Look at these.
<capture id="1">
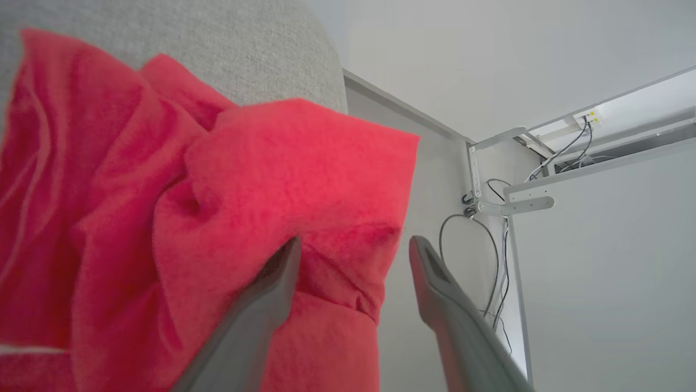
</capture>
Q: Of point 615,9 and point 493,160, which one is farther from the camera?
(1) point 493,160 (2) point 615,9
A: 1
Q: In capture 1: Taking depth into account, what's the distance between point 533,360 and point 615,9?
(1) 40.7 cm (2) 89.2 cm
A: 2
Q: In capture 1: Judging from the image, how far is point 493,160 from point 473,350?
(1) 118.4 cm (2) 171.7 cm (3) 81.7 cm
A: 1
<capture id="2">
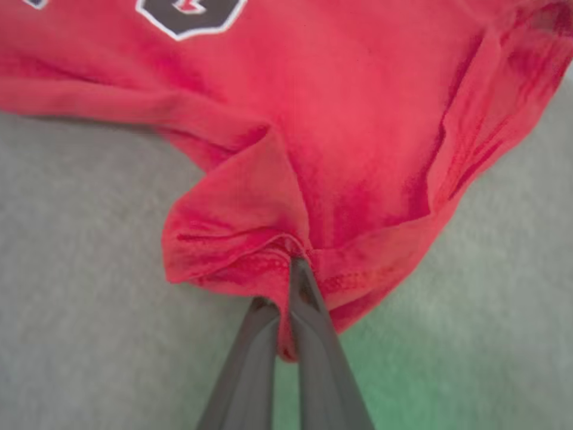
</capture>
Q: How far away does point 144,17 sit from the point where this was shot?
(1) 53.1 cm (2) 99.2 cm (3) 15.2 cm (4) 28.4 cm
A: 3
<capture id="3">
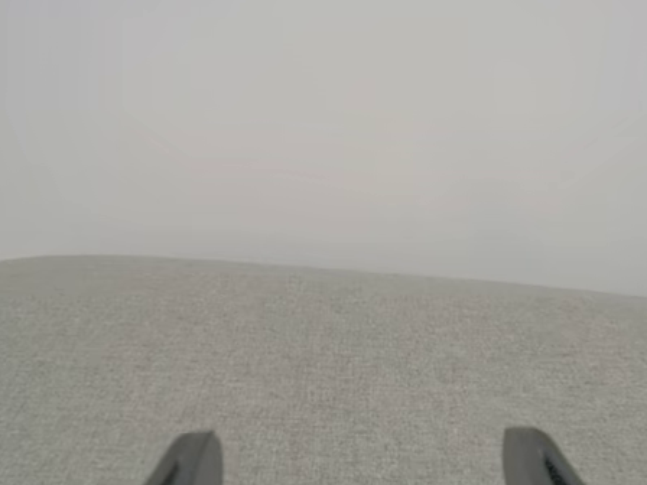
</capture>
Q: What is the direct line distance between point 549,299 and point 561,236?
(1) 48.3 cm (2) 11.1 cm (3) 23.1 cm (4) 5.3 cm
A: 3
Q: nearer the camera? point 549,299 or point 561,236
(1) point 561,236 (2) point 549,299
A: 2
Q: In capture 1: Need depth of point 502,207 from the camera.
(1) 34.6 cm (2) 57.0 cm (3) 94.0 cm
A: 3
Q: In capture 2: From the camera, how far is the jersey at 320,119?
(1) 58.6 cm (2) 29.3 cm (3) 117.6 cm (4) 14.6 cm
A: 4
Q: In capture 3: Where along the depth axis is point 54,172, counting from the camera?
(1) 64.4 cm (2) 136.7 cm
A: 1
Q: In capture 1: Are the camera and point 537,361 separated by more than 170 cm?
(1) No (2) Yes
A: 1
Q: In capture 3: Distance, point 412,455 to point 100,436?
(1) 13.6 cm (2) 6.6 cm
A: 1
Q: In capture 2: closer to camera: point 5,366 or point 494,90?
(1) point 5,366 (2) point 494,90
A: 1
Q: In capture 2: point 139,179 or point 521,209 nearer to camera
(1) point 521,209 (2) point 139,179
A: 2
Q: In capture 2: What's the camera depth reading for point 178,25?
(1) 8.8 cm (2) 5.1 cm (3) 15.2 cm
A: 3
